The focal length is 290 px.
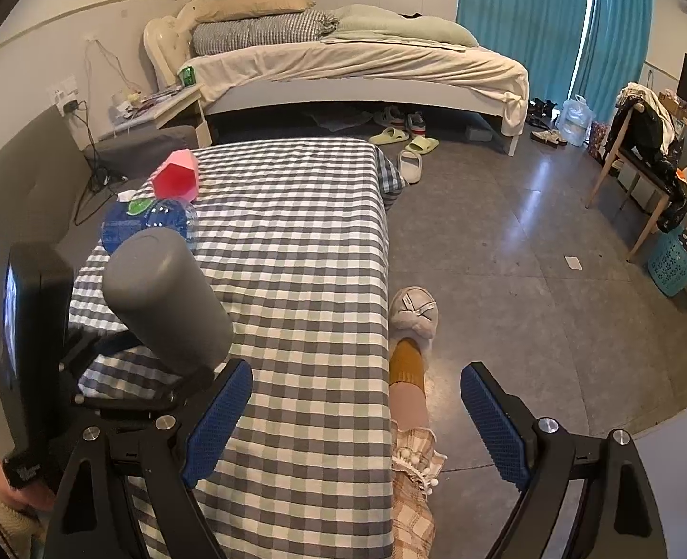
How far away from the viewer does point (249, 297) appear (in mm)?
252

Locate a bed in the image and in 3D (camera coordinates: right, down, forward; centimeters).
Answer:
(358, 67), at (6.2, -107.6, 121.0)

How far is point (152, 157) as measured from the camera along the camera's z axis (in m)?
0.804

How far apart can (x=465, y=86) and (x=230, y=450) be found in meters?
1.700

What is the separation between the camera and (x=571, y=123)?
1704 mm

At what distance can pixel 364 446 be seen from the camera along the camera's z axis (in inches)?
6.75

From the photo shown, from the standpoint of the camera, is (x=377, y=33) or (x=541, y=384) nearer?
(x=541, y=384)

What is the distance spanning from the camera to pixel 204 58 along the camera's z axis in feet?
3.826

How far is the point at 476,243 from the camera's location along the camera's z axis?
1.020 meters

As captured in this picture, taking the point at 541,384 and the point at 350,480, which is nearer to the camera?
the point at 350,480

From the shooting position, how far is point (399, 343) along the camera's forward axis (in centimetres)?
67.7

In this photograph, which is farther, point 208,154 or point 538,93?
point 538,93

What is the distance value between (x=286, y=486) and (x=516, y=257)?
109.0 cm

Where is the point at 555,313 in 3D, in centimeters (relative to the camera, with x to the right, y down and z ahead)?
(71.6, 11.4, 80.2)

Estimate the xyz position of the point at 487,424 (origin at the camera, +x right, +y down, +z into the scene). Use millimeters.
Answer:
(48, 49, 81)

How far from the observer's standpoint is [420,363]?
61.6 centimetres

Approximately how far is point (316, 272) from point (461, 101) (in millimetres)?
1532

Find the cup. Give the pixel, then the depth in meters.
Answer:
(168, 301), 0.151 meters

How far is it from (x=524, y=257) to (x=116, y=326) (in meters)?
1.185
